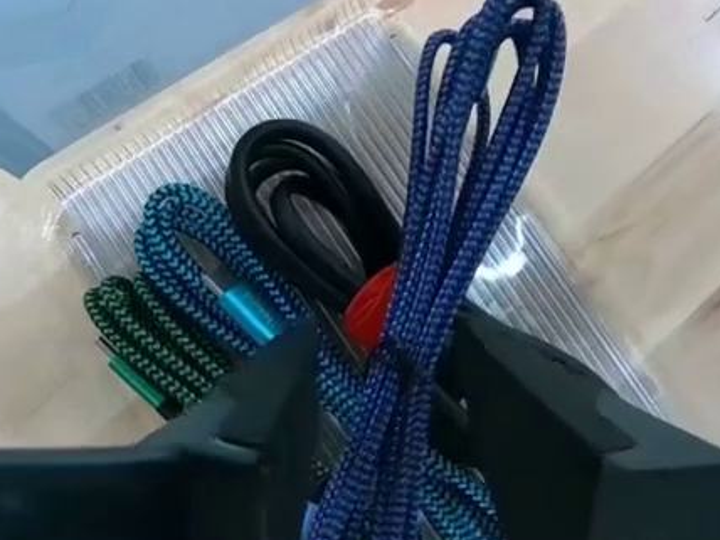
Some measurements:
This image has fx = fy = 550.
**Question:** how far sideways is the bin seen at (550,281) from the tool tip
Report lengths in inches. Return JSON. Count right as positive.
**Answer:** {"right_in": 2}

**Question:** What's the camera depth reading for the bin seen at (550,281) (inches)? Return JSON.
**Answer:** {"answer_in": 6}

